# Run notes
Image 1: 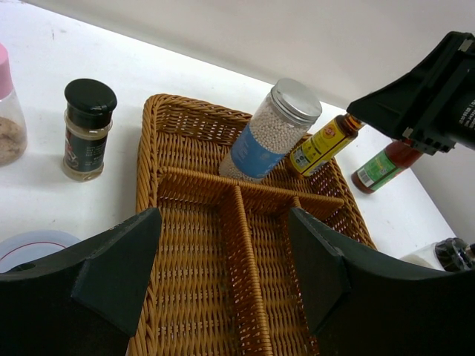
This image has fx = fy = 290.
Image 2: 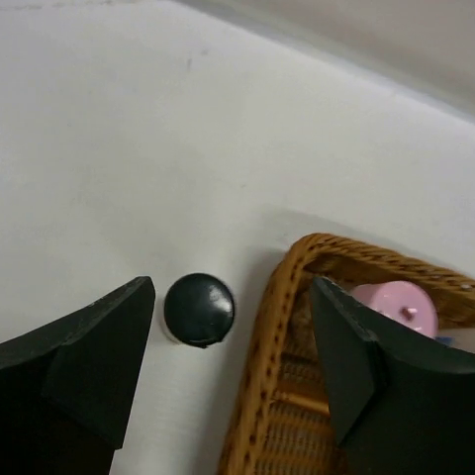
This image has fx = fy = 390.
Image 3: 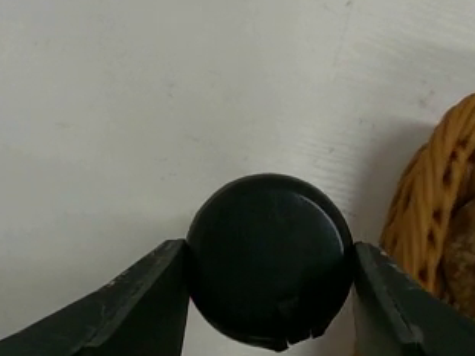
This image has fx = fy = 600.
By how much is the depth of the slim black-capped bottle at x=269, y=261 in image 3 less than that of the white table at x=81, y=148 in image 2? 0.188 m
